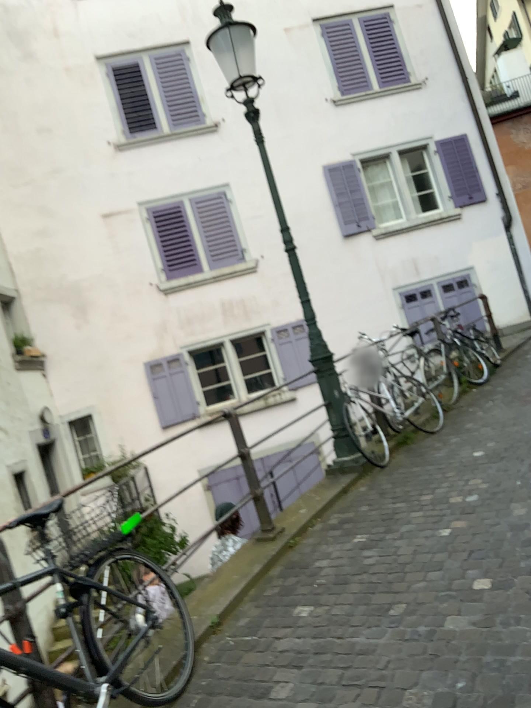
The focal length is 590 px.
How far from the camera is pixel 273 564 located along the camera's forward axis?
3721 mm

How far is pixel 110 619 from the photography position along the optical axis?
2572mm

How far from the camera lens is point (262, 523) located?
13.9 feet

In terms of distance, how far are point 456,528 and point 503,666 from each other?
128 centimetres

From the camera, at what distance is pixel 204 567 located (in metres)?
3.92

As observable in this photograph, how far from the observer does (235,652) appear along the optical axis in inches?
112

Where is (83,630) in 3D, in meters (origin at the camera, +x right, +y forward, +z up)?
(-0.73, 2.36, -1.11)

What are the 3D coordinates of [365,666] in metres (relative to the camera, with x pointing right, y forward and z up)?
(0.41, 2.44, -1.29)

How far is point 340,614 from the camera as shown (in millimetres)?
2895

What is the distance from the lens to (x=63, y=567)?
2.48 m

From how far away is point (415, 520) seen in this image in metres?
3.77

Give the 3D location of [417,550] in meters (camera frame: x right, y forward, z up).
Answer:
(0.85, 3.32, -1.11)

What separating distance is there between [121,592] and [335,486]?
2.56 m

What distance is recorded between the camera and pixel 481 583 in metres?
2.80
